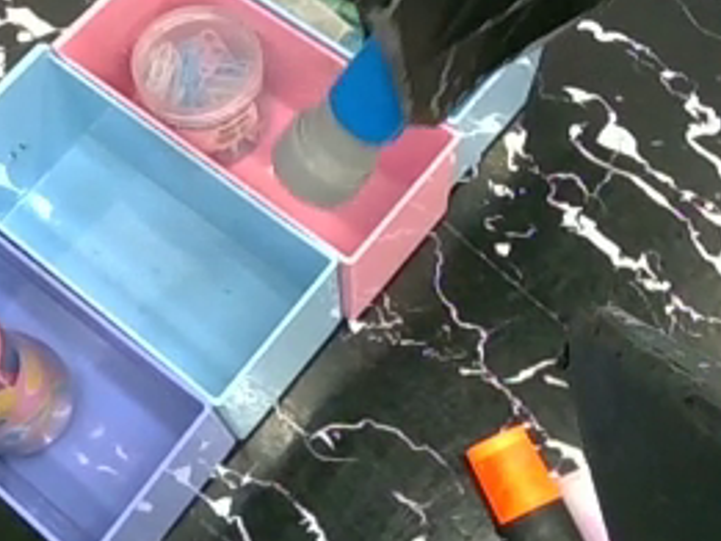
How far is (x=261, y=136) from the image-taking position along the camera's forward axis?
1.696ft

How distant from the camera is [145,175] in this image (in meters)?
0.510

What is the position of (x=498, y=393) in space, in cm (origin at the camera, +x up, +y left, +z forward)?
(-5.2, -5.8, 47.5)

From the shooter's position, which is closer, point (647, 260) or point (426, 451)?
point (426, 451)

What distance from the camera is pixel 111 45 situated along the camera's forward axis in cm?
48.5

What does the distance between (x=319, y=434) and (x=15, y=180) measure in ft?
0.607

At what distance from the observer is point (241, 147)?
0.503 metres

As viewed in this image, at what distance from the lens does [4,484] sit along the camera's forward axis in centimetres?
41.1

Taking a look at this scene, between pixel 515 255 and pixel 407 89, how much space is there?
7.99 inches

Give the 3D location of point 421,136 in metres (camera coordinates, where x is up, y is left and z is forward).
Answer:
(0.057, -0.025, 0.458)

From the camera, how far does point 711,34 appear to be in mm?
541

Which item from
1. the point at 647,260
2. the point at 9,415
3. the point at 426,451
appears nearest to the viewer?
the point at 9,415

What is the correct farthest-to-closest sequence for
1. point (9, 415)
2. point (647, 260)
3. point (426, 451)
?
1. point (647, 260)
2. point (426, 451)
3. point (9, 415)

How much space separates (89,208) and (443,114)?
9.28 inches

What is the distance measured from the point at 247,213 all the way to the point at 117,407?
104 millimetres

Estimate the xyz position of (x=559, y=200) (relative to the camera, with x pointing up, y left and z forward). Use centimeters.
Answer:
(3.3, -9.1, 50.8)

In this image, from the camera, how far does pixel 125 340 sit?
1.359 feet

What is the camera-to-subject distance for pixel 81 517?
452 mm

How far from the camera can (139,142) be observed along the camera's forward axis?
47.1cm

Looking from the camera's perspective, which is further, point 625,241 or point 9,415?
point 625,241

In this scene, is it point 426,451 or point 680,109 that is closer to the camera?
point 426,451

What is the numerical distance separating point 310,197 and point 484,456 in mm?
151

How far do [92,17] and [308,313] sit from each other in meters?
0.165
